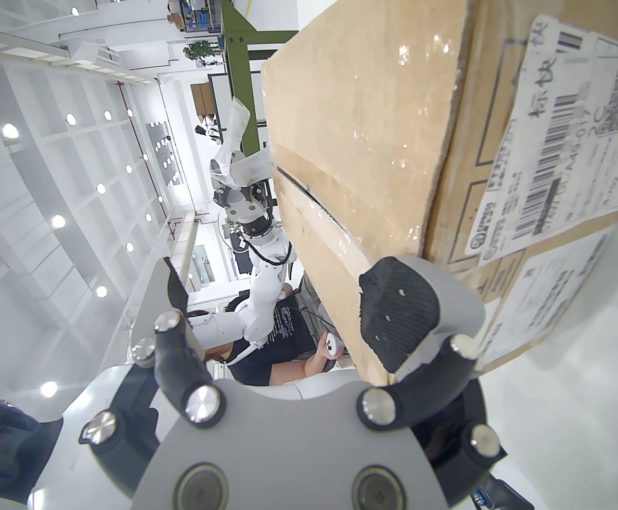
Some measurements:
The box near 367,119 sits 97 millimetres from the camera.
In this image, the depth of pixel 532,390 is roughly 216 millimetres.
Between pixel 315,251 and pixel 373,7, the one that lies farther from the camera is pixel 315,251.
